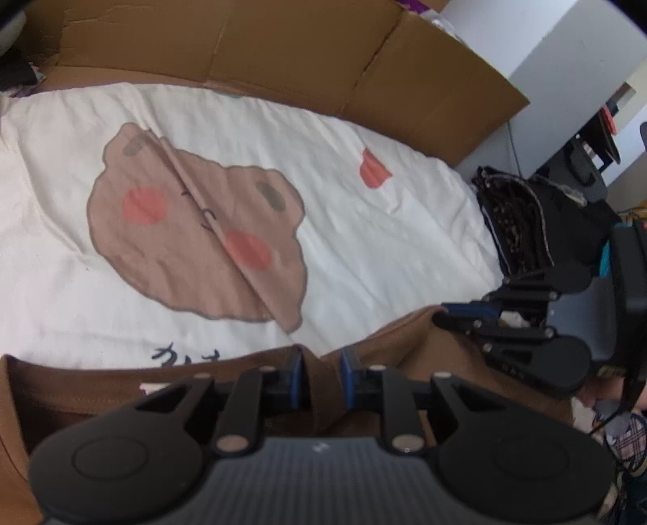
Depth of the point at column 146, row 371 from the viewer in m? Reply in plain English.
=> Depth: 0.124 m.
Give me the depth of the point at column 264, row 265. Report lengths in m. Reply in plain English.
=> Estimated at 0.197 m.
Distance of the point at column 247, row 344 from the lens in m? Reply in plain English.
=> Its depth is about 0.166 m.
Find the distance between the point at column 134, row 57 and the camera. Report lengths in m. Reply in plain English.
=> Roughly 0.256 m.
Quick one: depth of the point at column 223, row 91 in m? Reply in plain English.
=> Approximately 0.310 m.
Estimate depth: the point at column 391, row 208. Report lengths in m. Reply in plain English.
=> Approximately 0.300 m.
